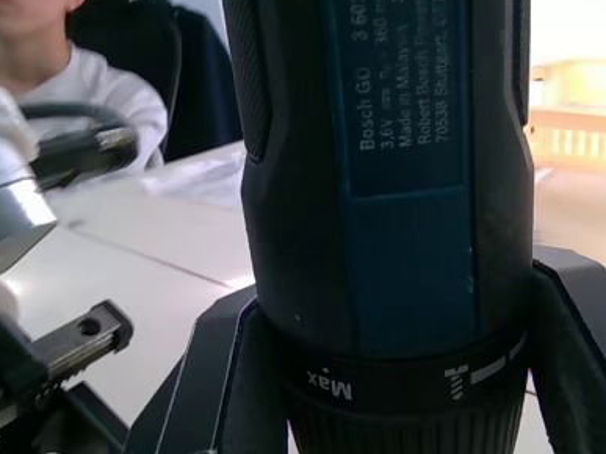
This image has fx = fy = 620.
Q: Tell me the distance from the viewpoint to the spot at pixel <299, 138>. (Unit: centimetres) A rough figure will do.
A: 7
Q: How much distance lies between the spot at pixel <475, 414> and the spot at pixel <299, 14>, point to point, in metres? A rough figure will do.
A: 0.05
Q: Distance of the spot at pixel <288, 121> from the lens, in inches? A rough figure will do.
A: 3
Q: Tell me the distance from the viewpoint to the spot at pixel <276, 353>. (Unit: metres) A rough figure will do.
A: 0.08
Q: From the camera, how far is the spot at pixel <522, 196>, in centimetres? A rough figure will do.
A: 7
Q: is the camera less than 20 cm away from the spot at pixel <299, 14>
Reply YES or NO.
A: YES.
